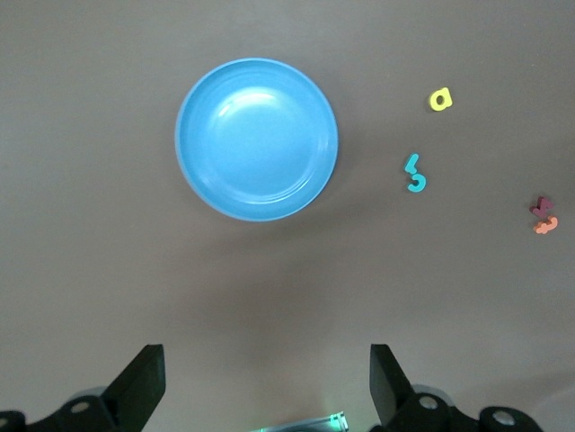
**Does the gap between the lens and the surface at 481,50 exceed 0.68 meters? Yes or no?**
No.

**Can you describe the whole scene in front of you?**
I see a plain grey surface with a round blue plate on it and a few small colourful pieces scattered to the right, in yellow, teal, dark reddish-purple and orange. Two black gripper fingers reach in from the bottom corners, and part of a shiny teal object shows at the bottom edge between them.

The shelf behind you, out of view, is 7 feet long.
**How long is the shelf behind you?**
The shelf behind me is 7 feet long.

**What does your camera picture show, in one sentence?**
It shows a blue plate and several small colourful pieces on a grey surface, with black gripper fingers at the bottom.

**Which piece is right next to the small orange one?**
The dark reddish-purple piece.

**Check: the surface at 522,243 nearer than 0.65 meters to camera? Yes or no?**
Yes.

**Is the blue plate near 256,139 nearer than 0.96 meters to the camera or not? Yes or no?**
Yes.

